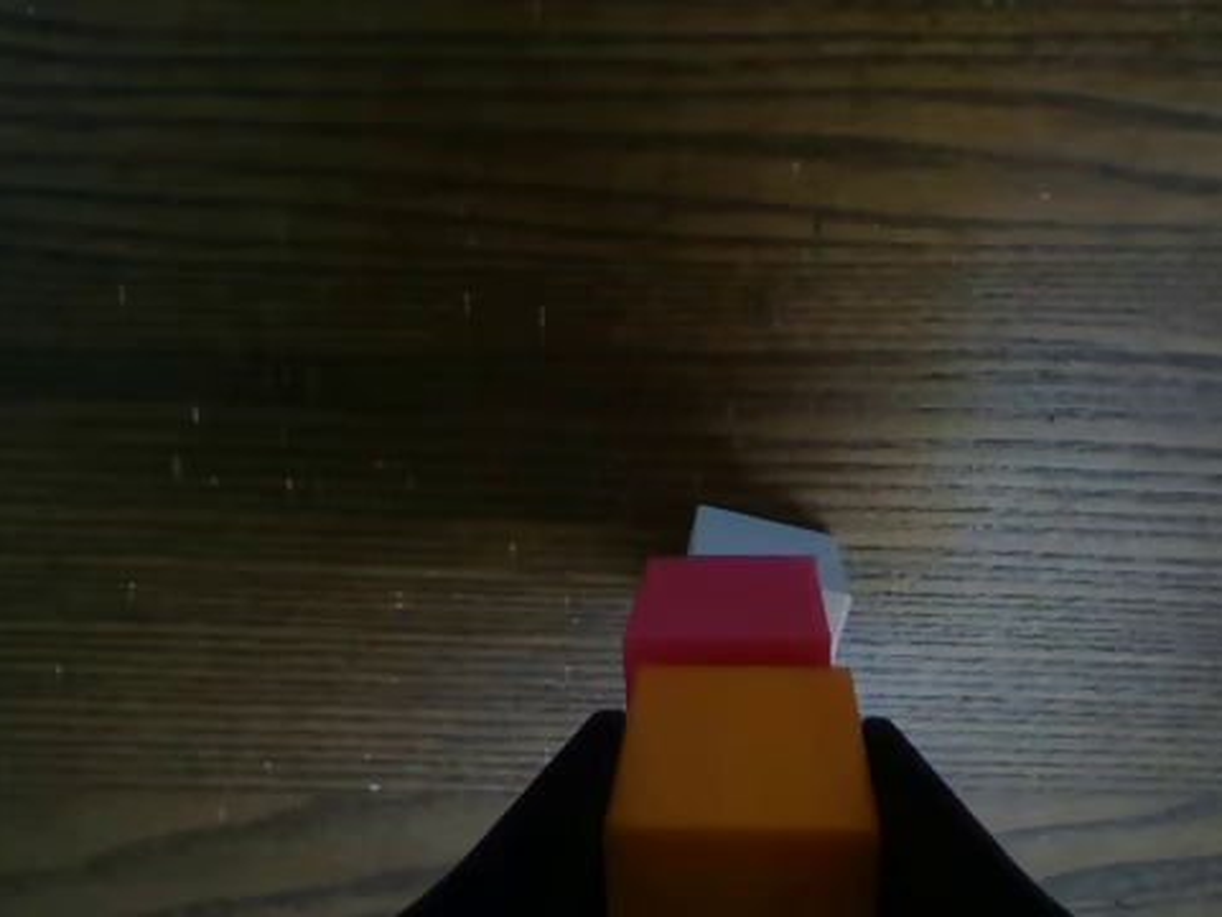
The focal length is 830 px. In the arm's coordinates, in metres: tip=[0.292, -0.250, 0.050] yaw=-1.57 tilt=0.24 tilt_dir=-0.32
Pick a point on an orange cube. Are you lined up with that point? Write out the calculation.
Orange cube: pixel (739, 813)
Spot straight below the gripper: (732, 766)
Error right in the picture ~ 0.000 m
Error up in the picture ~ 0.009 m, ignoring height (the point only appears below the landing spot because of the viewpoint)
Picture right, in the arm's axes = (cos(yaw), sin(yaw)) = (cos(-1.57), sin(-1.57)) = (0.001, -1.000)
Picture up, in the arm's axes = (-sin(yaw), cos(yaw)) = (1.000, 0.001)
Move = error right * picture right + error up * picture up = 0.000 * (0.001, -1.000) + 0.009 * (1.000, 0.001) = (0.009, 0.000) m
Target = tip + move = (0.292, -0.250) + (0.009, 0.000) = (0.301, -0.250) m
Distance to move = sqrt(0.009**2 + 0.000**2) = 0.009 m
Lined up (within 0.02 m)? 0.009 < 0.02, so yes
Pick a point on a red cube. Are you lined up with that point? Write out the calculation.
Red cube: pixel (729, 610)
Spot straight below the gripper: (732, 766)
Error right in the picture ~ 0.000 m
Error up in the picture ~ 0.014 m
Picture right, in the arm's axes = (cos(yaw), sin(yaw)) = (cos(-1.57), sin(-1.57)) = (0.001, -1.000)
Picture up, in the arm's axes = (-sin(yaw), cos(yaw)) = (1.000, 0.001)
Move = error right * picture right + error up * picture up = 0.000 * (0.001, -1.000) + 0.014 * (1.000, 0.001) = (0.014, 0.000) m
Target = tip + move = (0.292, -0.250) + (0.014, 0.000) = (0.306, -0.250) m
Distance to move = sqrt(0.014**2 + 0.000**2) = 0.014 m
Lined up (within 0.02 m)? 0.014 < 0.02, so yes
